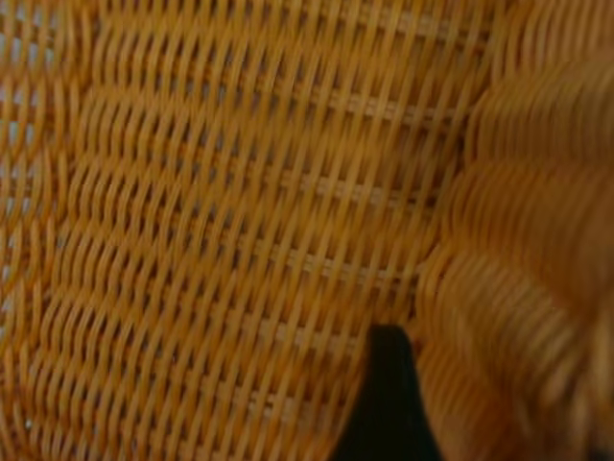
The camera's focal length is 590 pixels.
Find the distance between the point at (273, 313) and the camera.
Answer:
Approximately 18.5 cm
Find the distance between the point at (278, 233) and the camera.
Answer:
Approximately 18.4 cm
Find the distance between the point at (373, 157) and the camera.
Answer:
Approximately 17.4 cm
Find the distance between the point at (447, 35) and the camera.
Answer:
Approximately 16.6 cm
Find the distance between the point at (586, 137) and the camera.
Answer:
Approximately 11.3 cm
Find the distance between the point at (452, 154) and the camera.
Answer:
Approximately 17.0 cm
